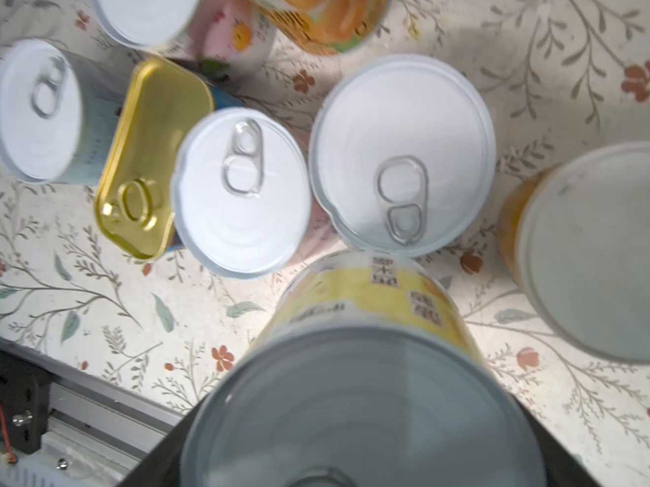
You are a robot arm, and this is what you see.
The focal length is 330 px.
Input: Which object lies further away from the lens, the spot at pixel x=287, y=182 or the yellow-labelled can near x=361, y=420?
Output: I'd go with the spot at pixel x=287, y=182.
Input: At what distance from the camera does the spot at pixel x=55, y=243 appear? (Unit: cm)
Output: That's 30.1 centimetres.
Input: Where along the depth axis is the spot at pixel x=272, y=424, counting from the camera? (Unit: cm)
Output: Roughly 7.0 centimetres from the viewpoint.
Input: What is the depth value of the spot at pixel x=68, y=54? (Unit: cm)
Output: Roughly 19.5 centimetres from the viewpoint.
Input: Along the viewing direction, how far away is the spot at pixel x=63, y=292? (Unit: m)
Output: It's 0.304 metres away.
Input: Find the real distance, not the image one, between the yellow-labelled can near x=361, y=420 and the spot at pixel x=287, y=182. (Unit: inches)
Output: My estimate is 4.1 inches.
